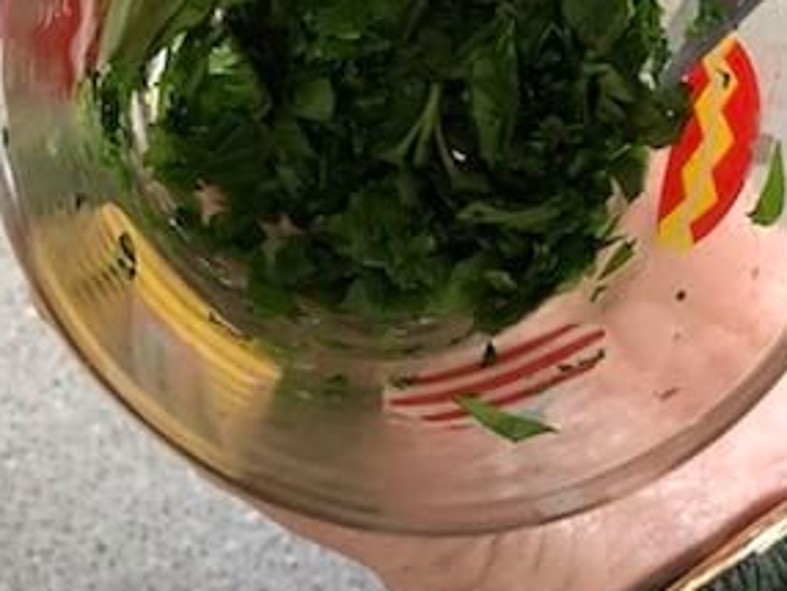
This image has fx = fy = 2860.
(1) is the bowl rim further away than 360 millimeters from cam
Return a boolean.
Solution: False
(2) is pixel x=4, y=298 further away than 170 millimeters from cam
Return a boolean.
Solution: True
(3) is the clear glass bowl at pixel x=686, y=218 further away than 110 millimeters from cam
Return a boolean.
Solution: True
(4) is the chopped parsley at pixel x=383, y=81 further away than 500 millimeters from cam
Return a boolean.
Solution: False
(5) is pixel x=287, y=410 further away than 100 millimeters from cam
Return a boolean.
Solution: True
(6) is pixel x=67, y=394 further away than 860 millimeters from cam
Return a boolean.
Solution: False
